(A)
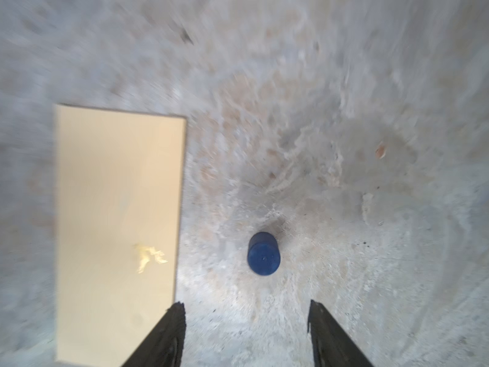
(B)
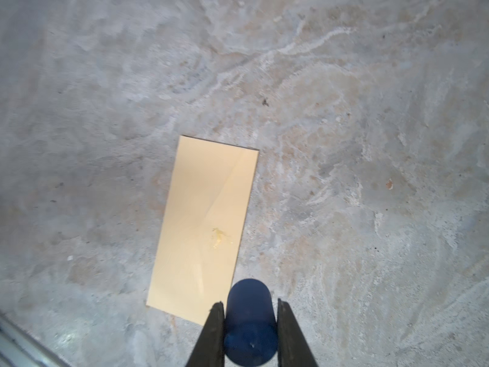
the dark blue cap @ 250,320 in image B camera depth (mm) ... 80
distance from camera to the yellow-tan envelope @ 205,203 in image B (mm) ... 272
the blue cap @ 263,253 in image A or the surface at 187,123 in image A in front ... blue cap @ 263,253 in image A
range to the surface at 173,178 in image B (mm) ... 285
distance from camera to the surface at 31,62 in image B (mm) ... 353
